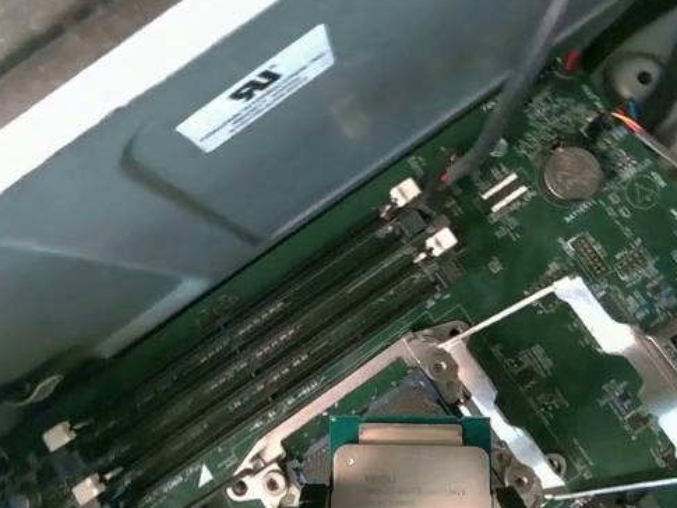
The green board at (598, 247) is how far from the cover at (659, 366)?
About 7.0 cm
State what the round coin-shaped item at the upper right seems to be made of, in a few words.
Silvery metal
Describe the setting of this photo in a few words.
Inside an open computer case
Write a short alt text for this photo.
A processor is held above a green motherboard with long black memory slots.
